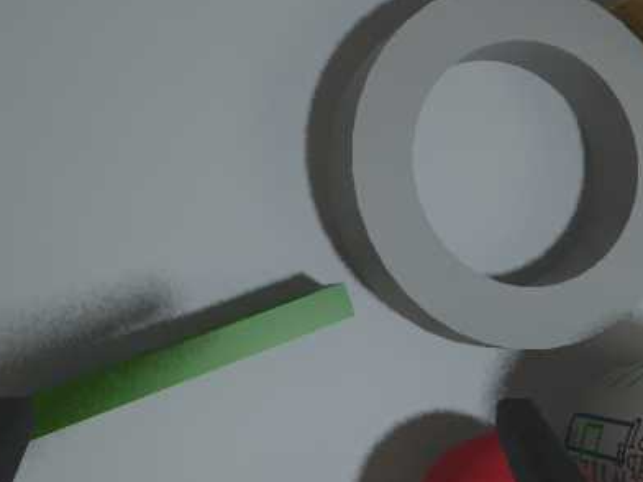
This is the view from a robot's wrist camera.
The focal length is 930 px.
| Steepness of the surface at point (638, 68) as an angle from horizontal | 0 degrees |
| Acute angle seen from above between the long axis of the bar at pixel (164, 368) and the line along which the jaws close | 20 degrees |
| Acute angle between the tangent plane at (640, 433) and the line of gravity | 2 degrees |
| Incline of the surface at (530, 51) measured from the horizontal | 90 degrees |
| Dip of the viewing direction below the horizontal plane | 73 degrees |
